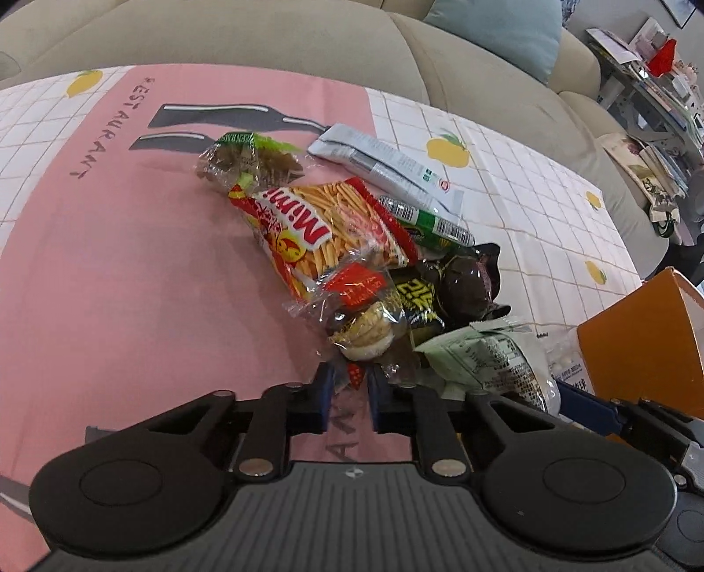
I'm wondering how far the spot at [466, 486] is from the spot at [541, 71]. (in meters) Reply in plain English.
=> The distance of the spot at [541, 71] from the spot at [466, 486] is about 1.155 meters.
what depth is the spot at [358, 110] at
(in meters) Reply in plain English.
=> The depth at the spot at [358, 110] is 0.309 meters.
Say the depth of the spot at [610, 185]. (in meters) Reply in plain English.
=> Seen from the camera, the spot at [610, 185] lies at a depth of 0.576 meters.
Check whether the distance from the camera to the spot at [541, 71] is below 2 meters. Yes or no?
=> Yes
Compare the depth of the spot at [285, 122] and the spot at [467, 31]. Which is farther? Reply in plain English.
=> Looking at the spot at [285, 122] and the spot at [467, 31], the one further back is the spot at [467, 31].
